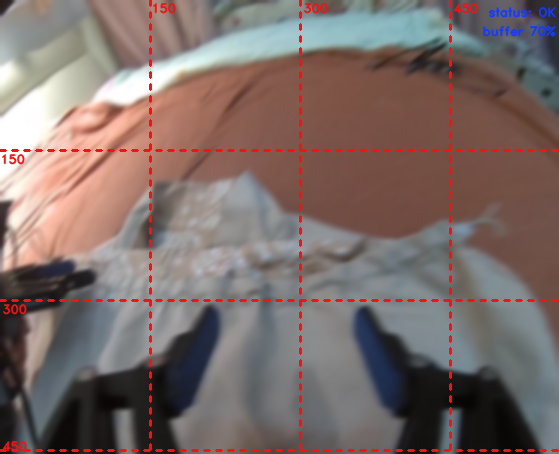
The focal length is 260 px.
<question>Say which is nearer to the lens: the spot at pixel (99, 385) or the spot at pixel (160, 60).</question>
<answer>the spot at pixel (99, 385)</answer>
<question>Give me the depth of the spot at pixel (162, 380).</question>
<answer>65 mm</answer>
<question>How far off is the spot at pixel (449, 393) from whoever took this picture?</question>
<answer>53 mm</answer>
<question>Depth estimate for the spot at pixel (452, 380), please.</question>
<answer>58 mm</answer>
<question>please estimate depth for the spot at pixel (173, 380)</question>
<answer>65 mm</answer>
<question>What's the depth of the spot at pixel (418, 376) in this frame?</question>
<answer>63 mm</answer>
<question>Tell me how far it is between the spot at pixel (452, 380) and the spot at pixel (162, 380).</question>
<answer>96 mm</answer>
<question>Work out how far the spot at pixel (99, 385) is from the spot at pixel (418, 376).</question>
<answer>109 mm</answer>
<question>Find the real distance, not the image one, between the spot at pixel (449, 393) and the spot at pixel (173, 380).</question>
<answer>89 mm</answer>
